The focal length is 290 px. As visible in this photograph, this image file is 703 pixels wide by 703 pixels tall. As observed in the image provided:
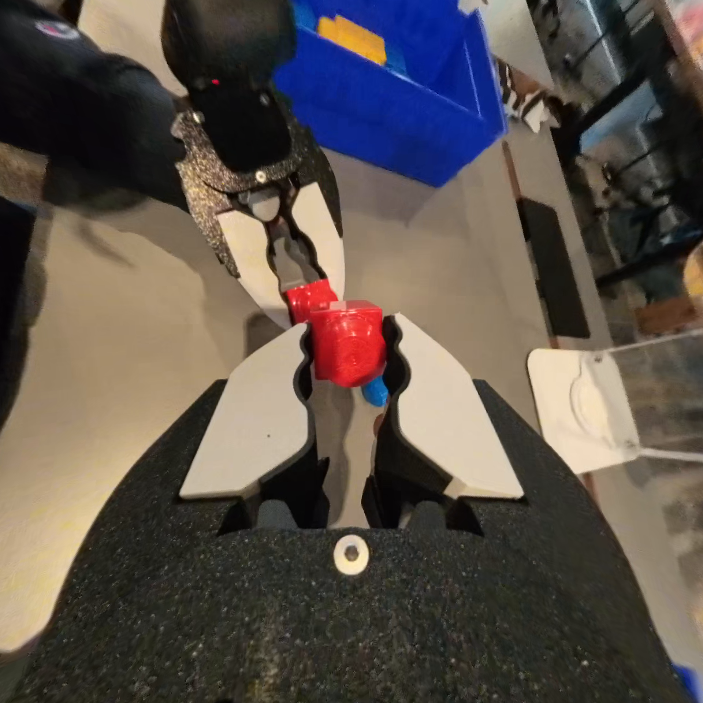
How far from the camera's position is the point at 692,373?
2190 mm

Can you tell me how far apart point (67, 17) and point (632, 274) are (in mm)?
2269

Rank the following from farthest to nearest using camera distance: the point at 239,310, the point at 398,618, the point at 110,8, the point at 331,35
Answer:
the point at 331,35
the point at 110,8
the point at 239,310
the point at 398,618

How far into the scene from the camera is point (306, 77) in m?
0.28

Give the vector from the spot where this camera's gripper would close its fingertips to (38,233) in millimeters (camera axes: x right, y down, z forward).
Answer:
(-229, -75, 74)

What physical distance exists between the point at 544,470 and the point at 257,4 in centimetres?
16.7

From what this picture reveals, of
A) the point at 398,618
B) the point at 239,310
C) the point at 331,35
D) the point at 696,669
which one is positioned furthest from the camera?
the point at 696,669

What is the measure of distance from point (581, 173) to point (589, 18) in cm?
300.2

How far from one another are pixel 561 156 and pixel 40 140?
9.352 feet

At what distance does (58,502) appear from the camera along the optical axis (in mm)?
185

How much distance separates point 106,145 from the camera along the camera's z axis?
21.7 centimetres

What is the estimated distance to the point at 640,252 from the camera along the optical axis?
227.9 centimetres

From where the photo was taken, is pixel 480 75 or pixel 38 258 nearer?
pixel 38 258

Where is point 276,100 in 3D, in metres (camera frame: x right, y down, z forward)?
(-0.046, -0.154, 0.181)

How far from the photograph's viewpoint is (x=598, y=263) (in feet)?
6.63

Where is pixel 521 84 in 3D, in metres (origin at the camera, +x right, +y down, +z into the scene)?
(0.341, -0.534, 0.590)

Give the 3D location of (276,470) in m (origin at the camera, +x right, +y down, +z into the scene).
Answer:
(-0.017, 0.026, 0.065)

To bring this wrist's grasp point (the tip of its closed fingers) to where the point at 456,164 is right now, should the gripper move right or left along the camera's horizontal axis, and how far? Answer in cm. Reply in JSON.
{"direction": "right", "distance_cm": 13.5}

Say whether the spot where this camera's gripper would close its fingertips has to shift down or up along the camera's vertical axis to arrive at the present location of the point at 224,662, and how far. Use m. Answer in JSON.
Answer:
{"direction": "down", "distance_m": 0.052}

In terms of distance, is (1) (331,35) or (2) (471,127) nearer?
(2) (471,127)

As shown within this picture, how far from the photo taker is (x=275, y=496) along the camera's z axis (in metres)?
0.07

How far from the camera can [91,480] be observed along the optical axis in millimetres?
194

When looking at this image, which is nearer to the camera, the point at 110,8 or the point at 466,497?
the point at 466,497

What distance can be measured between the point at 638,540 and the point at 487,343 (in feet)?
1.16

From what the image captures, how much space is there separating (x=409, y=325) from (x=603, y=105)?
266.1 centimetres

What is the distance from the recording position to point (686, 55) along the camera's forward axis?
47.30 inches

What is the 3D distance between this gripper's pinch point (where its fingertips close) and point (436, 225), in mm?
329
